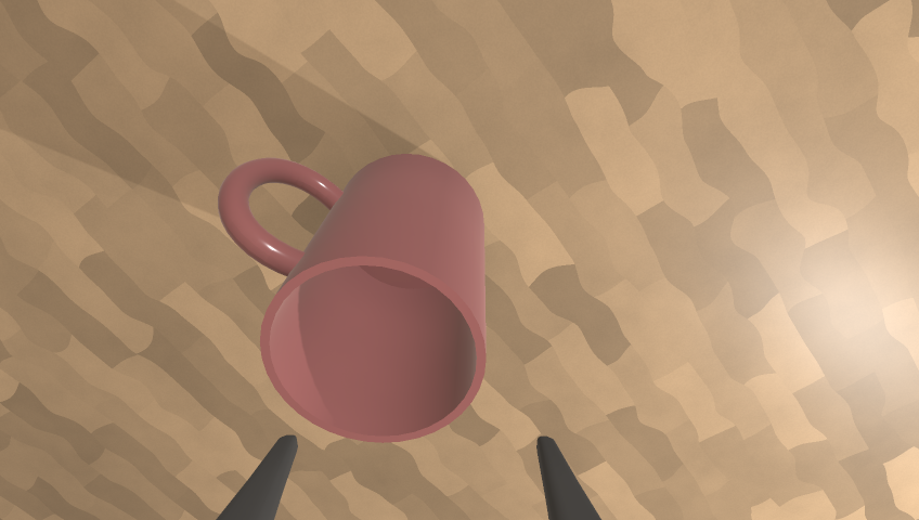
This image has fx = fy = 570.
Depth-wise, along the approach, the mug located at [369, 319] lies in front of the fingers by 11 centimetres.
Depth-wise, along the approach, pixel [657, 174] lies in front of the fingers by 14 centimetres.
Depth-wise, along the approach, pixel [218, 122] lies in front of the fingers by 15 centimetres.
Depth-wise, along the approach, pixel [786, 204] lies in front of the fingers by 14 centimetres.
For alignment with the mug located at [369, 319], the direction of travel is left.
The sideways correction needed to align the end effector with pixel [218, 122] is 10 centimetres left.
